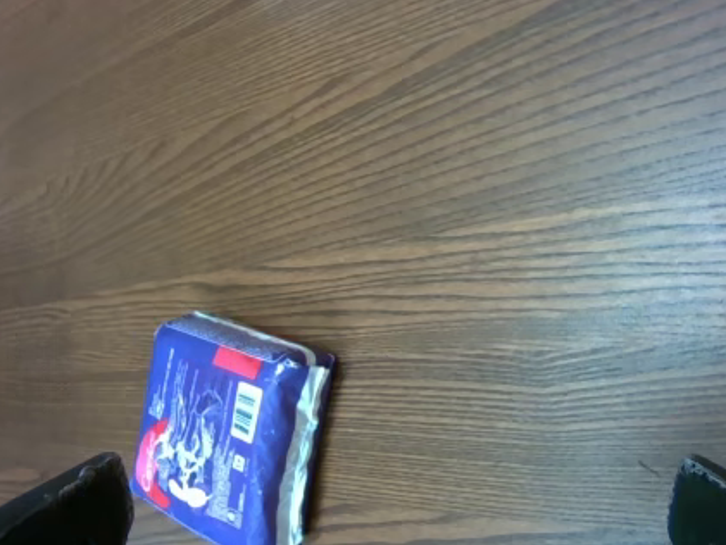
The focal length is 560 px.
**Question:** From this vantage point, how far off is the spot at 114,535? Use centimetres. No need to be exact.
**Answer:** Depth: 9 cm.

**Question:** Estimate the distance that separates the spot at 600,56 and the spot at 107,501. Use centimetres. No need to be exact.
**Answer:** It's about 30 cm.

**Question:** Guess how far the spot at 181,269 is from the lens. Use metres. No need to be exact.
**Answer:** Around 0.46 m.

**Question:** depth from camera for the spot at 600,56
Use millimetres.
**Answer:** I'd estimate 290 mm.

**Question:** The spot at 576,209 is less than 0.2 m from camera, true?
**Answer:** no

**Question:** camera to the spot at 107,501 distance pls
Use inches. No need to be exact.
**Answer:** Its depth is about 4 in.

